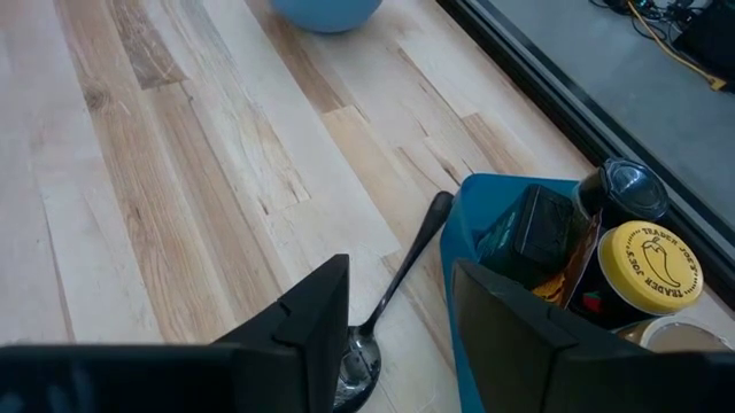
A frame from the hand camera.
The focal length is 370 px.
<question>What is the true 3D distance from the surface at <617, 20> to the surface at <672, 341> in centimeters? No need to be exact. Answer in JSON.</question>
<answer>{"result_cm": 283}</answer>
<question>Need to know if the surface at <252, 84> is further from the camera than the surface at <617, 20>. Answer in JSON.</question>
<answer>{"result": false}</answer>
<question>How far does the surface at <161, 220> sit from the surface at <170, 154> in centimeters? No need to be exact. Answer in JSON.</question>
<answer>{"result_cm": 6}</answer>
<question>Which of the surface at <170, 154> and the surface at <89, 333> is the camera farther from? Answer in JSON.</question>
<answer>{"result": "surface at <170, 154>"}</answer>
